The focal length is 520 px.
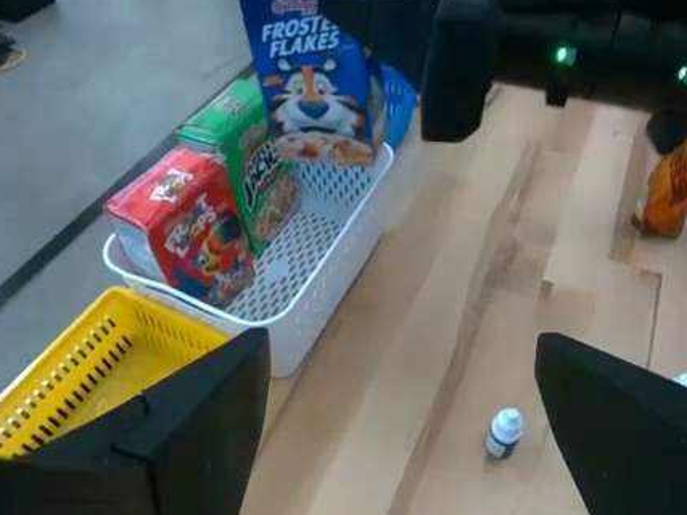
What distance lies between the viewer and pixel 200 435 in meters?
0.072

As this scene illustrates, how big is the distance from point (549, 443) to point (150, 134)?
203.8cm

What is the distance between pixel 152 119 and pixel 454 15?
2.140 metres

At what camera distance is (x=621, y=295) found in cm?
40.6

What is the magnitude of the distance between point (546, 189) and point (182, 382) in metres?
0.472

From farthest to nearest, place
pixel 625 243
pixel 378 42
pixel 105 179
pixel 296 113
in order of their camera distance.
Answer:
pixel 105 179 > pixel 625 243 > pixel 296 113 > pixel 378 42

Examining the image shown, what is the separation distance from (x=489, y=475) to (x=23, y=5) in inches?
133.28

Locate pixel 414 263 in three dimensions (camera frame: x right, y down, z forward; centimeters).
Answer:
(6.0, 0.5, 44.2)

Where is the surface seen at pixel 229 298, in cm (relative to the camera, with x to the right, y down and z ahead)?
(-9.0, 3.3, 41.5)

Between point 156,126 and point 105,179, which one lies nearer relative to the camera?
point 105,179

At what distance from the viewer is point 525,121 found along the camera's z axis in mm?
561

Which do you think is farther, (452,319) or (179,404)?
(452,319)

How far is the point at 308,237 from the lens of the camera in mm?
466

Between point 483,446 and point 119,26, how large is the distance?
2.974 meters

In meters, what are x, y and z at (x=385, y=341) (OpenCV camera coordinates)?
(0.032, 0.064, 0.394)

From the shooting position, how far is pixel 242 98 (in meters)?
0.389

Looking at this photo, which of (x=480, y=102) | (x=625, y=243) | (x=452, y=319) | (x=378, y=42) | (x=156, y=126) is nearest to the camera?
(x=480, y=102)

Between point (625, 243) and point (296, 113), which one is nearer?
point (296, 113)

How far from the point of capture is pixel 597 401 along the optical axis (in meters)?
0.083

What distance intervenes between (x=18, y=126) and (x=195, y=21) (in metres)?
1.019

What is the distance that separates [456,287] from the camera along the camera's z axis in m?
0.424

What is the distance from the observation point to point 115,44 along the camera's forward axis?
2576 mm

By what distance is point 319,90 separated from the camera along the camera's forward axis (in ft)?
1.103
